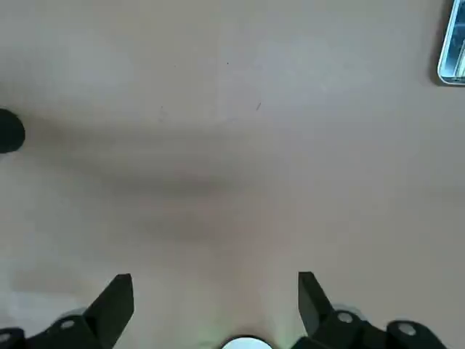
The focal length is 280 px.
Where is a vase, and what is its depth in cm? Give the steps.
Pixel: (11, 131)
Opposite edges: (12, 113), (12, 151)
Apparent size = 151 - 113 = 38 px
True size ≈ 8.0 cm
Distance = focal length · true size / apparent size = 280 · 8.0 / 38 = 58.9 cm
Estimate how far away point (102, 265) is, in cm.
66.8
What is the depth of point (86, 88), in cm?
56.3
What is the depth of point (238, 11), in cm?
50.6
